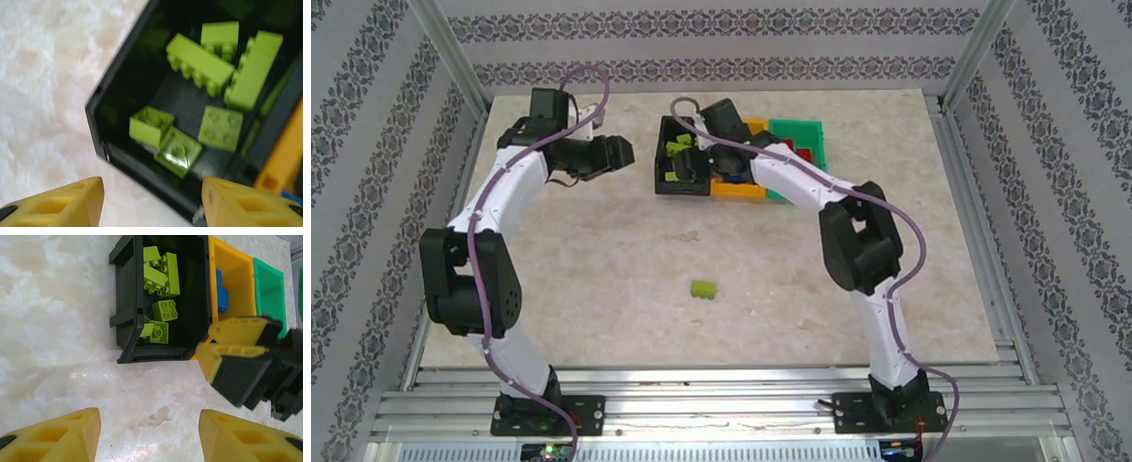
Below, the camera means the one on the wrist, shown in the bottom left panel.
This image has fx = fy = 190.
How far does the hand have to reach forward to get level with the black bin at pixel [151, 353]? 15.0 centimetres.
